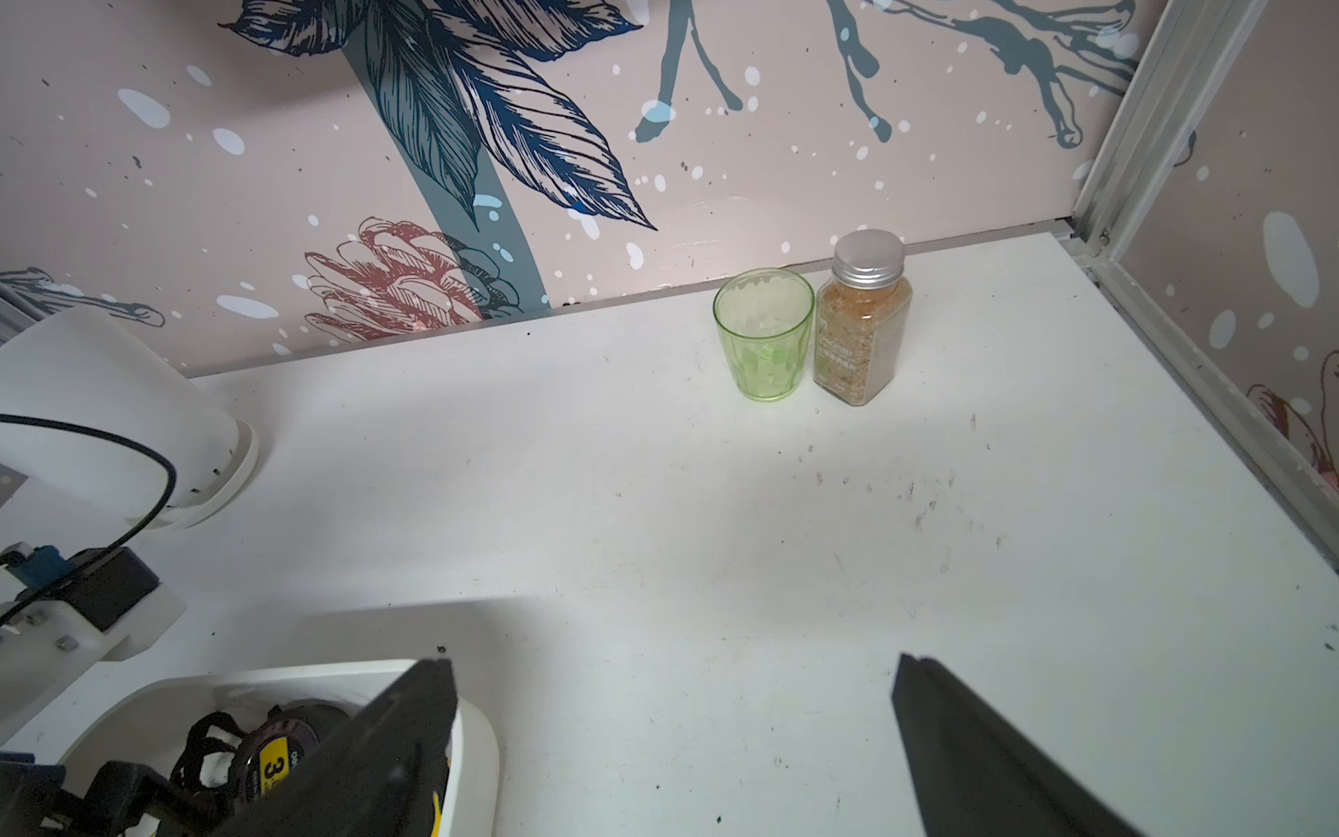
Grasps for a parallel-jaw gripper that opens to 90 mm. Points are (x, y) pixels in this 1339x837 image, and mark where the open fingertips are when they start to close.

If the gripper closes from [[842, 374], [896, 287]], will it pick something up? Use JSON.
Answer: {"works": false, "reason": "finger_hits_object"}

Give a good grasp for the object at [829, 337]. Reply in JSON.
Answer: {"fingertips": [[815, 276], [923, 291]]}

